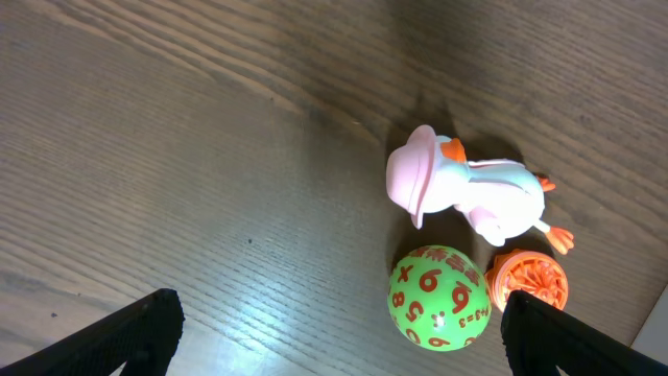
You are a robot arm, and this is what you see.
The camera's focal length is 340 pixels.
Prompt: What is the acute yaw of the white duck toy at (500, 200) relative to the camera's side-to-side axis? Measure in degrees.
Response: 21

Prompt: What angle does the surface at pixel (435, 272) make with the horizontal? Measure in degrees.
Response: 45

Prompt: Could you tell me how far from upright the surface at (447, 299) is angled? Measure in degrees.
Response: 75

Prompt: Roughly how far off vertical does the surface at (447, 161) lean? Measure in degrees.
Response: 77

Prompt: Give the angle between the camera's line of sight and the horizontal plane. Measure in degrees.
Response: 89

